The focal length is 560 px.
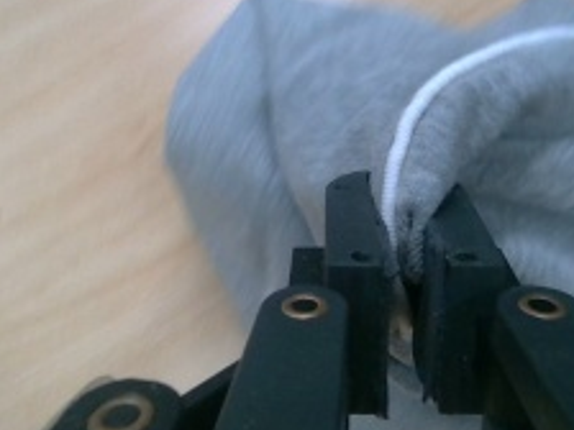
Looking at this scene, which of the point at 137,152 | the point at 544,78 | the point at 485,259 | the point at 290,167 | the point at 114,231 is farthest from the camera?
the point at 137,152

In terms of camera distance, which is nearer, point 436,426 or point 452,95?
point 452,95

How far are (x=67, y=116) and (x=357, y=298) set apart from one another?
0.24m

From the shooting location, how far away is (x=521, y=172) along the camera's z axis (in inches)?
4.25

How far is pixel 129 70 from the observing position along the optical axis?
28.7 cm

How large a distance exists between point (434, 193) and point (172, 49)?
0.23 metres

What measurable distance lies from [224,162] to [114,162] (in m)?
0.10

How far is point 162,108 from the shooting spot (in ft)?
0.88

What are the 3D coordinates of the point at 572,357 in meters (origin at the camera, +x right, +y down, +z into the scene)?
(0.032, 0.016, 0.059)

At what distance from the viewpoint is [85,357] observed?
0.21 metres

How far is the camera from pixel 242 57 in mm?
183

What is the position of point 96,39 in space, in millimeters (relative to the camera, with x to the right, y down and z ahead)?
(-103, -95, 304)

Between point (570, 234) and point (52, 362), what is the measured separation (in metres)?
0.18

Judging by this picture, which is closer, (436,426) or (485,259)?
(485,259)

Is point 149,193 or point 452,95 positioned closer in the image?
point 452,95

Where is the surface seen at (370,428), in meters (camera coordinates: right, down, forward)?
(0.025, 0.063, 0.165)

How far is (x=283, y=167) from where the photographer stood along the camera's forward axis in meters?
0.15

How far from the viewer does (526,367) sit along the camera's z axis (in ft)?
0.20

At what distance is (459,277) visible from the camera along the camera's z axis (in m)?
0.08

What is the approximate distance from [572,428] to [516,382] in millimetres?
13

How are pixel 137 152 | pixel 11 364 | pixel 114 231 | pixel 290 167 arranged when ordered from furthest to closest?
1. pixel 137 152
2. pixel 114 231
3. pixel 11 364
4. pixel 290 167

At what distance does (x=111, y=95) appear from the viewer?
27.9cm
